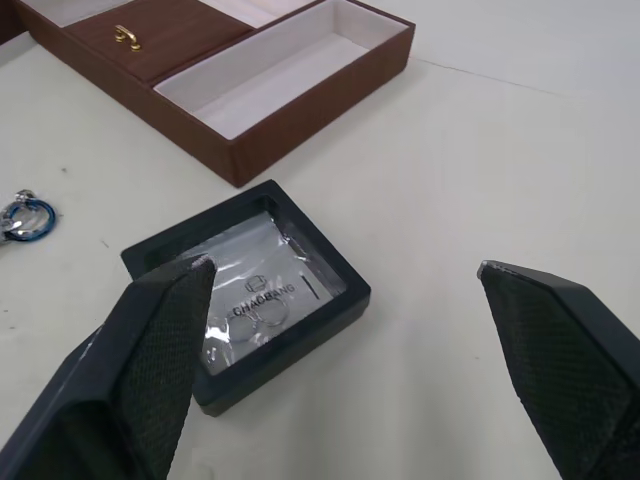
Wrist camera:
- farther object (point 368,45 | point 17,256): point 368,45
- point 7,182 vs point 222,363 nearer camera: point 222,363
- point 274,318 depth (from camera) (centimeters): 15
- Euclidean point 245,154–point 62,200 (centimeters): 9
